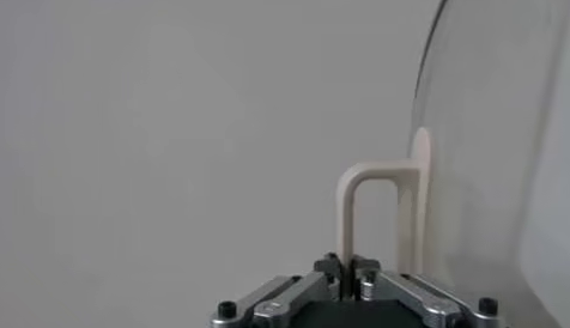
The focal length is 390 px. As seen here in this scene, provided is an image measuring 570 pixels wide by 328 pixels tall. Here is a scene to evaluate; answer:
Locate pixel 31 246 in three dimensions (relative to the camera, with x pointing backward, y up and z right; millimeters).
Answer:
(-641, -127, -388)

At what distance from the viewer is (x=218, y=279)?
0.619 meters

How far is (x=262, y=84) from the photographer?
54.1 centimetres

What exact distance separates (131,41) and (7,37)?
172mm

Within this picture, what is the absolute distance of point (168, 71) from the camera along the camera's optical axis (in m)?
0.552

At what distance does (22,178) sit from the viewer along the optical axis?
0.616 m

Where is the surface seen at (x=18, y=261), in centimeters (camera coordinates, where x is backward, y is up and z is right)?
(-65.0, -15.2, -41.3)

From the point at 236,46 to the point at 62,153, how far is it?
0.984 feet

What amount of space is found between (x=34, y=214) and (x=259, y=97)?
0.390 metres

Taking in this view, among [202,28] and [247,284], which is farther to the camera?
[247,284]

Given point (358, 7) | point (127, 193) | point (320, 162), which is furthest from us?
point (127, 193)

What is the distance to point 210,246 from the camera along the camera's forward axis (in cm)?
60.7

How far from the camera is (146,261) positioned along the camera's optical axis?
2.053ft

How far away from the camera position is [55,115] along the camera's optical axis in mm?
588

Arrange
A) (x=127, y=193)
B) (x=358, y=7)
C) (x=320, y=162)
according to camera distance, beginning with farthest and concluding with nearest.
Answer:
1. (x=127, y=193)
2. (x=320, y=162)
3. (x=358, y=7)

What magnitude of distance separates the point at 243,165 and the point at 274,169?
45 mm

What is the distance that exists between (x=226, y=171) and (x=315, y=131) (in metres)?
0.141

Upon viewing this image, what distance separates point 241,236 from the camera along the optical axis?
0.598 meters

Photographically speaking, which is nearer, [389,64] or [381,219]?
[389,64]

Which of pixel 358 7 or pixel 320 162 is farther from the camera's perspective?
pixel 320 162

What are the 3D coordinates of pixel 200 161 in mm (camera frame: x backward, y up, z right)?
(-577, 4, -119)

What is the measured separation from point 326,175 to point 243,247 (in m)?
0.168

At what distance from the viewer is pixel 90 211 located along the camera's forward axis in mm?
616
